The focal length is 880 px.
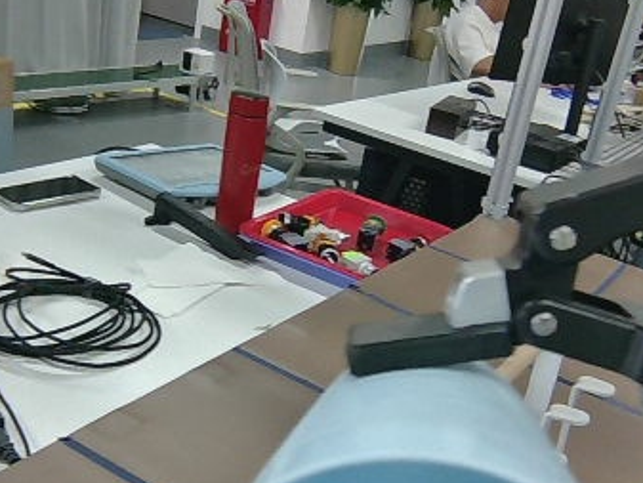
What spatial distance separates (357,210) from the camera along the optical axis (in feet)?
5.083

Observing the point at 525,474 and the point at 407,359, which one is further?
the point at 407,359

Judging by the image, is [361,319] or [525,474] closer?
[525,474]

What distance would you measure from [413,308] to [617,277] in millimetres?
409

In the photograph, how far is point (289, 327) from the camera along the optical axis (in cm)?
99.2

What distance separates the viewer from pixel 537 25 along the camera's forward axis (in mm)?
1352

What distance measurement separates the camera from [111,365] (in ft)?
3.254

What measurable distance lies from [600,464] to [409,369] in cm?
72.0

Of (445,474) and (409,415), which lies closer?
(409,415)

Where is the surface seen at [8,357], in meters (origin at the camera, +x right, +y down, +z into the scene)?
(-0.345, 0.128, 0.965)

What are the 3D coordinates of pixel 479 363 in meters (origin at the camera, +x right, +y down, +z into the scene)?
(0.039, 0.030, 0.217)

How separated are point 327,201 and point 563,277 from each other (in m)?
1.357

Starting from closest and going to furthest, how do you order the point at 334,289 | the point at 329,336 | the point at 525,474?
the point at 525,474 → the point at 329,336 → the point at 334,289

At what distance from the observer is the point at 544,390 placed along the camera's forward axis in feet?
2.423

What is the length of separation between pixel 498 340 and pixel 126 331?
2.967ft

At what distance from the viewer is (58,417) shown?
0.887 metres

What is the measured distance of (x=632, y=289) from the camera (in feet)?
4.296

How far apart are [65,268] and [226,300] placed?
0.222 meters

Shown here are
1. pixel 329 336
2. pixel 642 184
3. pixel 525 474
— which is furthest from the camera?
pixel 329 336

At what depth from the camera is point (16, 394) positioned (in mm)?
908

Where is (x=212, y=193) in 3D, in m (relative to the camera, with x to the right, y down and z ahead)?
(-0.181, -0.079, 1.468)

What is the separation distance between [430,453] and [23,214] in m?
1.270

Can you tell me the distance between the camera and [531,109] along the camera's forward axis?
139.7 centimetres
